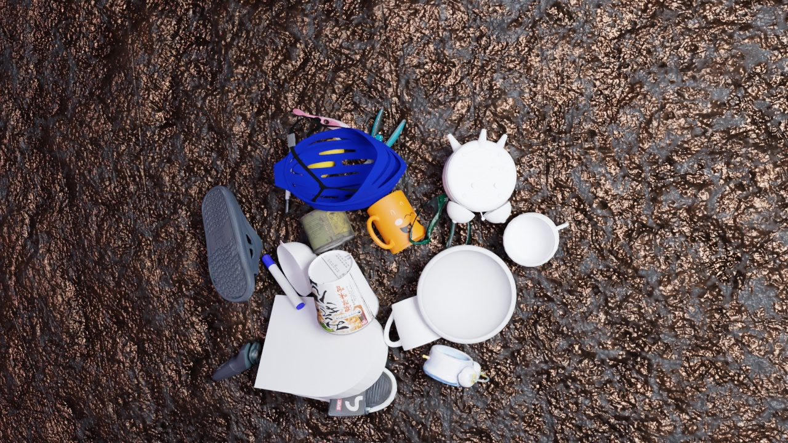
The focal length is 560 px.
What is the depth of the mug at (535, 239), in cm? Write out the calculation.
Edges: (506, 226), (567, 226)
Actual span ≈ 10.8 cm
Span in pixels = 567 − 506 = 61 px
Depth = focal length × actual span ÷ span in pixels = 560 × 10.8 ÷ 61 = 99.1 cm
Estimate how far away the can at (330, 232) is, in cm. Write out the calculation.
Edges: (306, 235), (348, 218)
Actual span ≈ 8.9 cm
Span in pixels = √((348 − 306)² + (235 − 218)²) = 45 px
Depth = focal length × actual span ÷ span in pixels = 560 × 8.9 ÷ 45 = 110.8 cm
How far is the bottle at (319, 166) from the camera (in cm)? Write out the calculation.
Edges: (320, 151), (342, 189)
Actual span ≈ 8.7 cm
Span in pixels = √((342 − 320)² + (189 − 151)²) = 44 px
Depth = focal length × actual span ÷ span in pixels = 560 × 8.7 ÷ 44 = 110.7 cm
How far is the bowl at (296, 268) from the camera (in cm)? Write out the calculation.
Edges: (300, 242), (300, 295)
Actual span ≈ 10.6 cm
Span in pixels = 295 − 242 = 53 px
Depth = focal length × actual span ÷ span in pixels = 560 × 10.6 ÷ 53 = 112.0 cm
